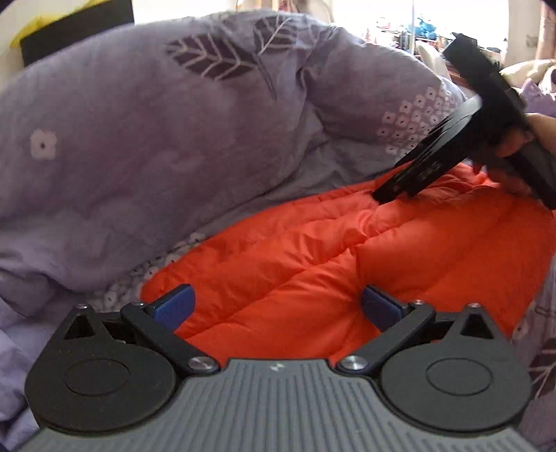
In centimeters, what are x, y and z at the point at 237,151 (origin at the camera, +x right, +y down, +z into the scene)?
(-5.7, -11.3, 33.8)

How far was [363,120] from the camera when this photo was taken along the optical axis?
41.4 cm

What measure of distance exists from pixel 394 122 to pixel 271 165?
0.808 ft

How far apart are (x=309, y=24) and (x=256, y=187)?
0.286 meters

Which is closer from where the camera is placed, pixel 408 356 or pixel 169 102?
pixel 408 356

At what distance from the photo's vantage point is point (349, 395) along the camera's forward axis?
5.0cm

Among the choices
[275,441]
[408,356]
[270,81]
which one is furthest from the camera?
[270,81]

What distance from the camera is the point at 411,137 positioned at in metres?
0.424

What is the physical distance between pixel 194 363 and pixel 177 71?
0.295m

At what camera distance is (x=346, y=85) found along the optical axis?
37.2cm

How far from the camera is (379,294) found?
0.396 feet

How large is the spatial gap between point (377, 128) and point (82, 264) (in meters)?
0.513

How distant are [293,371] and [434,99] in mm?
504

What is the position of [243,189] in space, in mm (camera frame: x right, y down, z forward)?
(-52, -64, 369)

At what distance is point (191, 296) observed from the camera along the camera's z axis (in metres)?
0.134

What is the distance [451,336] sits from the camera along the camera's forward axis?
65mm

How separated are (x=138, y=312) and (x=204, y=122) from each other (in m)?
0.266

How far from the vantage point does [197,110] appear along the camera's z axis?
10.88 inches

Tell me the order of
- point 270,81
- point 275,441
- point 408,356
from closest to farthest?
point 275,441 → point 408,356 → point 270,81

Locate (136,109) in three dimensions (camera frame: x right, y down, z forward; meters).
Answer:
(-0.155, -0.135, 0.227)

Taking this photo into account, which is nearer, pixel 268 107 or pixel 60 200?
pixel 60 200

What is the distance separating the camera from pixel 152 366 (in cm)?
5.6

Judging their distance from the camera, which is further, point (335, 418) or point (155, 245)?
point (155, 245)
